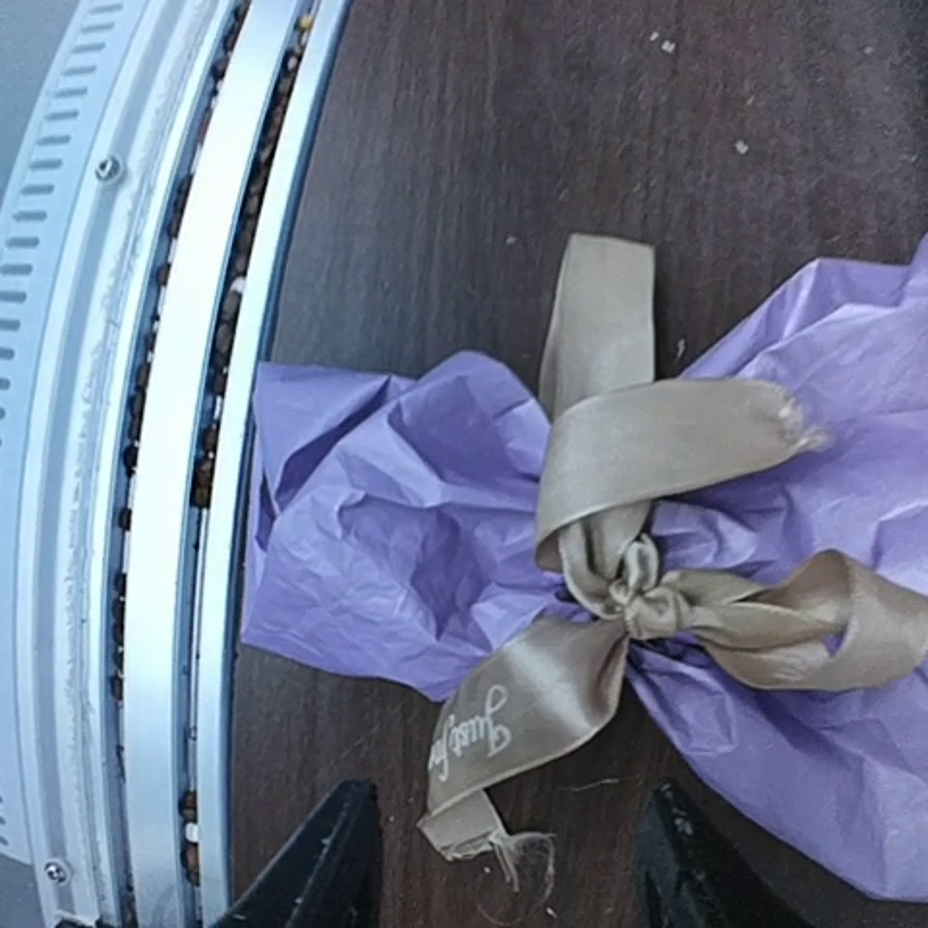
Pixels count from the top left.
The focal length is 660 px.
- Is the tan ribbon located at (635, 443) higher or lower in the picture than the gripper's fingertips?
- higher
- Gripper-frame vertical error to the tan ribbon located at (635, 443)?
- 34 millimetres up
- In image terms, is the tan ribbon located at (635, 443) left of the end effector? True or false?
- false
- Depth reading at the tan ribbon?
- 140 millimetres
